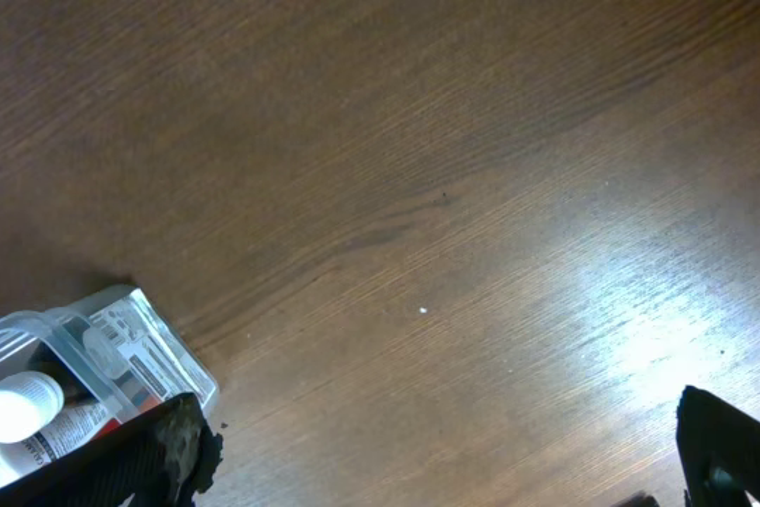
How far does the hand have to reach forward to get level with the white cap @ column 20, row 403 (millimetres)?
96mm.
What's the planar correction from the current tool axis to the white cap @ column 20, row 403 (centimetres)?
19.6cm left, 8.7cm down.
